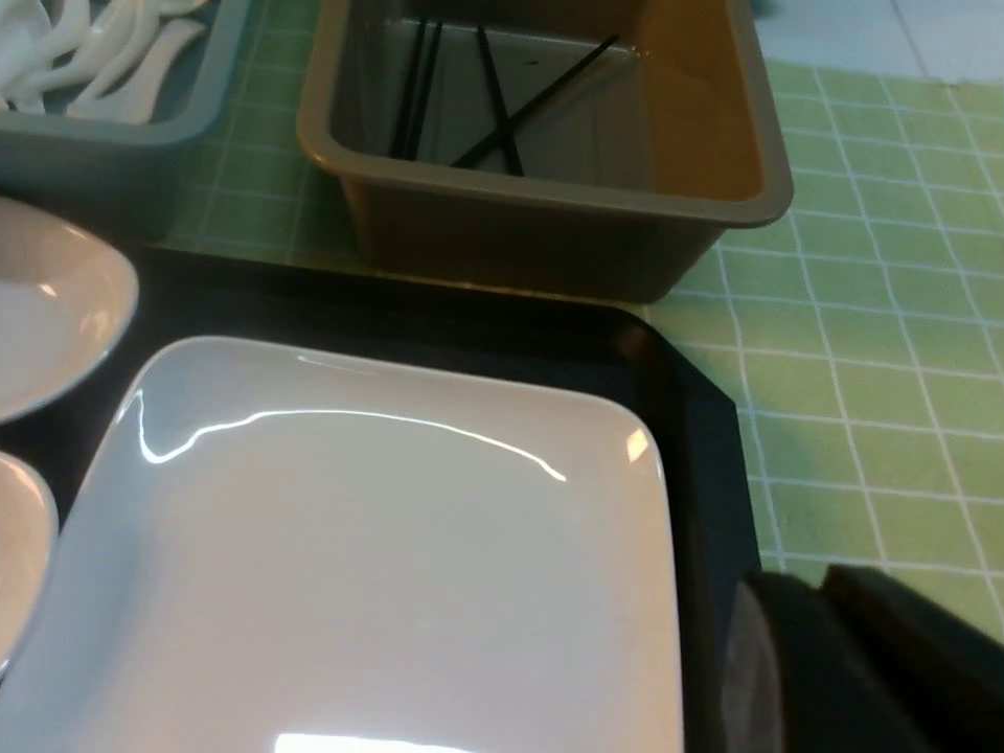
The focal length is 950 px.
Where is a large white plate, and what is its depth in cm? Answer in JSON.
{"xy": [365, 568], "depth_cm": 39.0}
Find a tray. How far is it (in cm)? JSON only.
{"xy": [569, 346], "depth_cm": 47.7}
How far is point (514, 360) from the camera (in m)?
0.470
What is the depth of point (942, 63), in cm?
70.1
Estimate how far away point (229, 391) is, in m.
0.429
